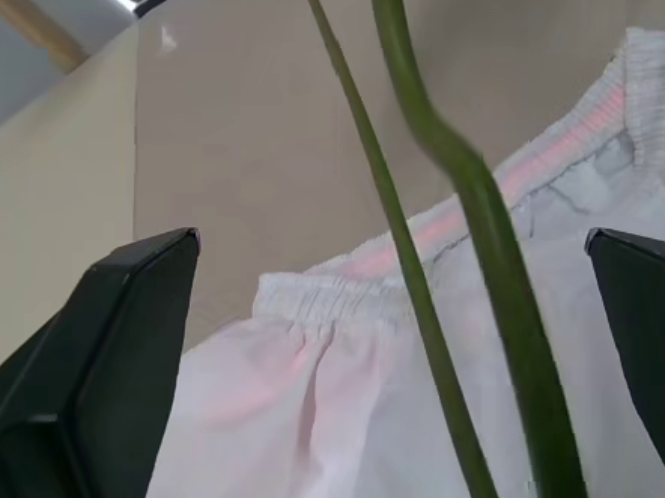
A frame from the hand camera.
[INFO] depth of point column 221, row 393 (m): 0.26
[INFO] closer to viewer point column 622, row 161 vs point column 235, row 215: point column 622, row 161
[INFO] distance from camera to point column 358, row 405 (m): 0.23
